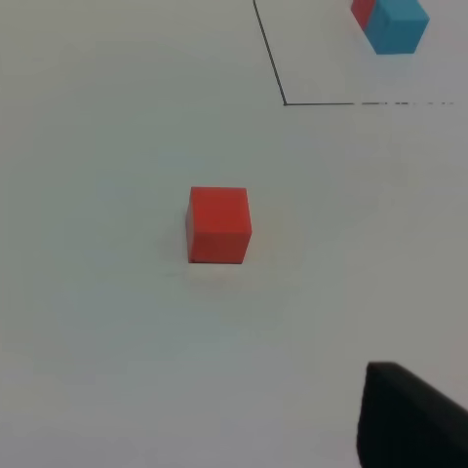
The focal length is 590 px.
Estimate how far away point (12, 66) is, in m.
0.531
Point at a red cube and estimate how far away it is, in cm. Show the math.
Location: (218, 224)
Edges: (218, 187), (218, 263)
Size in the image = 263 − 187 = 76 px
True size ≈ 5.1 cm
Depth = focal length × true size ÷ size in the image = 590 × 5.1 ÷ 76 = 39.6 cm
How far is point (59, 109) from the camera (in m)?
0.497
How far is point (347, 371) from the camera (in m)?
0.361
